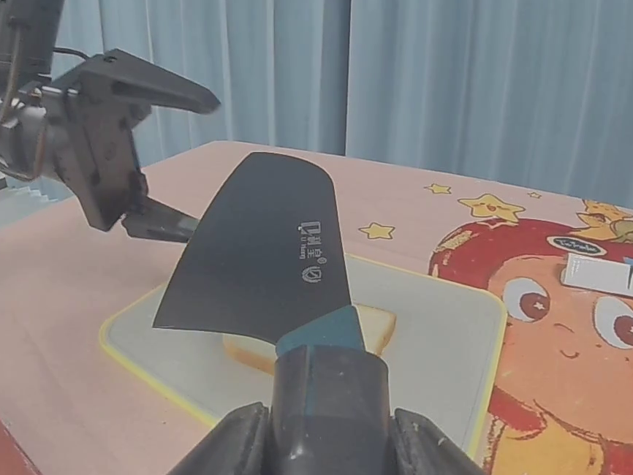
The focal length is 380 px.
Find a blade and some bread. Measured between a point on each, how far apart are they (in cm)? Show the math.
Blade: pixel (262, 267), depth ~ 12.7 cm
Bread: pixel (378, 322), depth ~ 25.1 cm
Gap in the image plane ~ 7.7 cm
Depth gap = 25.1 - 12.7 = 12.4 cm
Total distance = sqrt(gap in the image plane**2 + depth gap**2) = sqrt(7.7**2 + 12.4**2) = 14.6 cm
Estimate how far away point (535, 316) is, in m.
0.270
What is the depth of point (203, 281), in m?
0.121
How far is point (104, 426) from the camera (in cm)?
17.8
